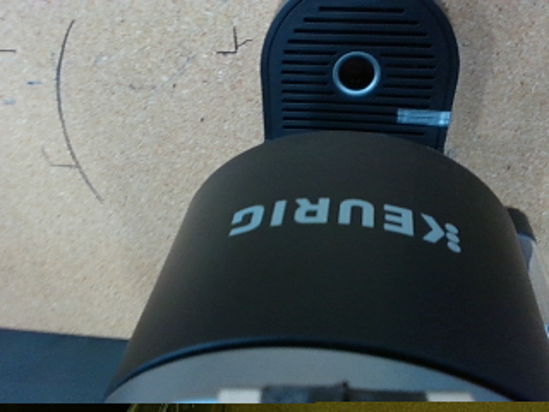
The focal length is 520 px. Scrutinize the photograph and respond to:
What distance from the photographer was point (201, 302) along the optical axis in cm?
11.5

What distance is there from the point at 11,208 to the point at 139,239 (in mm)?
118

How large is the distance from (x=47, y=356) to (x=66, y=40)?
358mm

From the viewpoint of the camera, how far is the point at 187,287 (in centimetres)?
12.3

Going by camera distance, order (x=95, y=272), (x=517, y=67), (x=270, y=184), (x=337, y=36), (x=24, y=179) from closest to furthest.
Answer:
(x=270, y=184), (x=337, y=36), (x=517, y=67), (x=24, y=179), (x=95, y=272)

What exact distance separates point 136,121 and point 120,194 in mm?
78

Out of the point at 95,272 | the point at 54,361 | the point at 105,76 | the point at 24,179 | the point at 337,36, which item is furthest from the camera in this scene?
the point at 54,361

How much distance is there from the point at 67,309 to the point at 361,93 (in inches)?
16.02

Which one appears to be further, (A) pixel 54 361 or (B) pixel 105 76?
(A) pixel 54 361

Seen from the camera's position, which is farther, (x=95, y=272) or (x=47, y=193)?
(x=95, y=272)

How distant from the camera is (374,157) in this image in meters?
0.14

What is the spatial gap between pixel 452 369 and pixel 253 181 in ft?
0.24

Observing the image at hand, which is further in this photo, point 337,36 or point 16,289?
point 16,289

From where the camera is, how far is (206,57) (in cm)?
35.9

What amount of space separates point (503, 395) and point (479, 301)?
0.070ft

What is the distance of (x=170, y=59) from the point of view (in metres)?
0.36

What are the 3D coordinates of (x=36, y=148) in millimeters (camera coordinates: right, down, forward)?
(-200, -46, 429)

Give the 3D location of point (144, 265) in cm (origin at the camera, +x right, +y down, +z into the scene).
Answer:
(-13.2, 5.7, 50.0)

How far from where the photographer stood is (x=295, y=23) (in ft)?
1.00

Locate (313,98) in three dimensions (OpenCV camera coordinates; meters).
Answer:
(0.019, -0.068, 0.333)

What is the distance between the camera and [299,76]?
32.5 cm

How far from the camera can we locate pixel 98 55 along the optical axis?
0.37m

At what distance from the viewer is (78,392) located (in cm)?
53.0
